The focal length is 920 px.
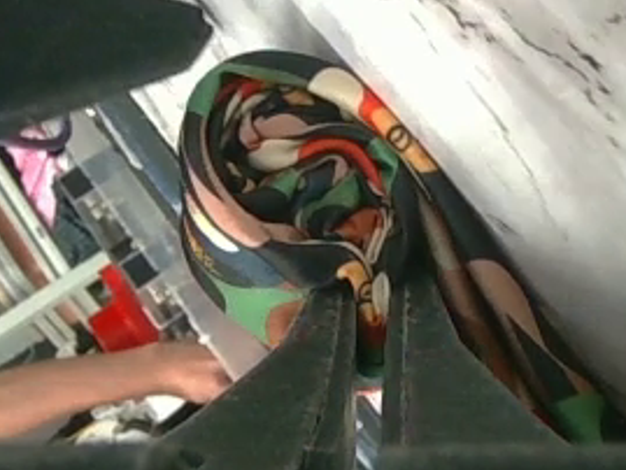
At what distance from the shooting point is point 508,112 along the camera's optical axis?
0.340 feet

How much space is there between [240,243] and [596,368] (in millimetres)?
55

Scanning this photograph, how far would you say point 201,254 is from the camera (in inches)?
5.90

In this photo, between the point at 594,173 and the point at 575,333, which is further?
the point at 575,333

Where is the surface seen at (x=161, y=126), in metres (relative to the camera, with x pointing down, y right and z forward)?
(-0.040, -0.055, 0.344)

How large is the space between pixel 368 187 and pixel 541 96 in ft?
0.155

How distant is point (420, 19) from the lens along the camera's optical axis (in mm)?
109

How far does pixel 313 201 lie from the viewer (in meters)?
0.141

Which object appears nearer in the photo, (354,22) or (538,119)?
(538,119)

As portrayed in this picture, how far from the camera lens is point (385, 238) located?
0.438 feet

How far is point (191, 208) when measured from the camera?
0.481 ft

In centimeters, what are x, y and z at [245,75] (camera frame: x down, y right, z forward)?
(-2.5, -1.0, 14.4)

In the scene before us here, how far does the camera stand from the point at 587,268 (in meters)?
0.111

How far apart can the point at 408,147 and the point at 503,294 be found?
2.6 centimetres

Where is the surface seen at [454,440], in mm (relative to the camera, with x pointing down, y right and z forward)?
(18, 12, 79)

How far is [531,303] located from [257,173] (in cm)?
4.7

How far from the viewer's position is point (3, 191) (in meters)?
2.204

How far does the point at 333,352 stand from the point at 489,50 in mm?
38

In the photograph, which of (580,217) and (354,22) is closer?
(580,217)

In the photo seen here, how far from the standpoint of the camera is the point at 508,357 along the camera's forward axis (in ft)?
0.410

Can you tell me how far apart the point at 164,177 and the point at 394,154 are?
29.3cm
